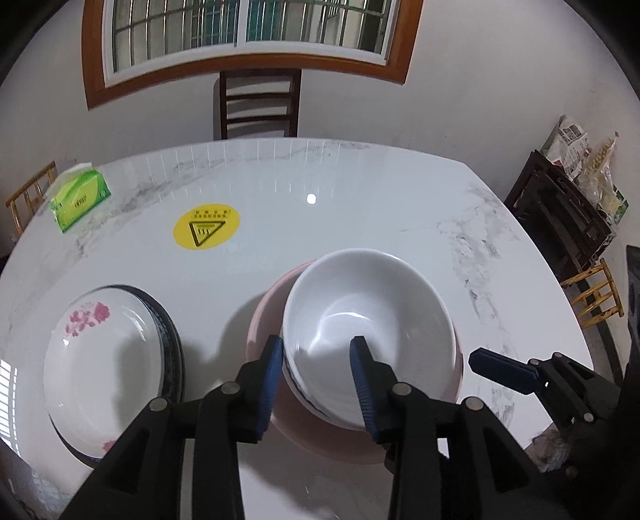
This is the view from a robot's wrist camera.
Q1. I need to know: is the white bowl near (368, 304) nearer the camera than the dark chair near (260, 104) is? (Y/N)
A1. Y

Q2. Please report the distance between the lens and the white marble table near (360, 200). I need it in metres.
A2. Roughly 0.392 metres

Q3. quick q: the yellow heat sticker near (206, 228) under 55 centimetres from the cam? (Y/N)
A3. Y

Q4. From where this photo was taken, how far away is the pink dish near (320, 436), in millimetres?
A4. Roughly 116 millimetres

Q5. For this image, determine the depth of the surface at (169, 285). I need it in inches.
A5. Roughly 10.0 inches

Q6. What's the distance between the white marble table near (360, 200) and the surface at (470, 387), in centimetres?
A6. Roughly 32.4 centimetres

